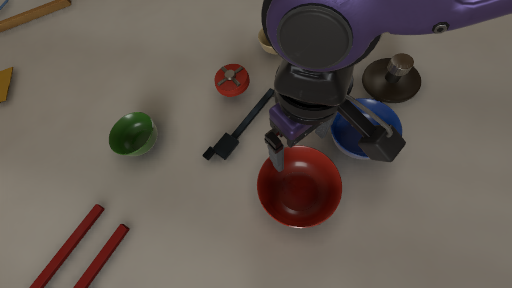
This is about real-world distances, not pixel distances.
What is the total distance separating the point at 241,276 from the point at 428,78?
0.49m

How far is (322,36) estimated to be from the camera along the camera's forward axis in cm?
11.3

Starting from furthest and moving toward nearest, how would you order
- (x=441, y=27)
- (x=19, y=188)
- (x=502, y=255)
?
(x=19, y=188) → (x=502, y=255) → (x=441, y=27)

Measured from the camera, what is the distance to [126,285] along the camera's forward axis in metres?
0.36

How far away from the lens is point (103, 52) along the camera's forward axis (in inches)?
23.27

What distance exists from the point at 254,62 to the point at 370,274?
450 millimetres

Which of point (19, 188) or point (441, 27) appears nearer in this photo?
point (441, 27)

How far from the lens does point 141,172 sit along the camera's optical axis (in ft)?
1.42

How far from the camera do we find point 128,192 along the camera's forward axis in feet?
1.38

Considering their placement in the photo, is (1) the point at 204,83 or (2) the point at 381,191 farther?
(1) the point at 204,83

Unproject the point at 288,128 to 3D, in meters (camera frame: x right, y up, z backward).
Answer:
(0.033, 0.016, -0.220)

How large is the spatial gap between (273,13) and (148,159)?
0.41 metres

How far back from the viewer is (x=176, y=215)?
1.281ft

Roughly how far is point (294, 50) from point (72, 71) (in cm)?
69.3

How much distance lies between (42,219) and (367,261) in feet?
1.93

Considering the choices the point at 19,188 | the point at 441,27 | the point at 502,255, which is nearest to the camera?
the point at 441,27

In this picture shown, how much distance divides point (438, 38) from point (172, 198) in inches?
24.49

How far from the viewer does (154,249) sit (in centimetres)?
37.3

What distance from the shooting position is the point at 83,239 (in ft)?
1.31

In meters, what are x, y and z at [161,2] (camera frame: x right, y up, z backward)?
(-0.276, 0.413, -0.640)

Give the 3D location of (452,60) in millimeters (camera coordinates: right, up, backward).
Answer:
(385, 164, -430)

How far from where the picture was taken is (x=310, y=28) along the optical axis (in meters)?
0.11

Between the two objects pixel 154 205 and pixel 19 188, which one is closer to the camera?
pixel 154 205
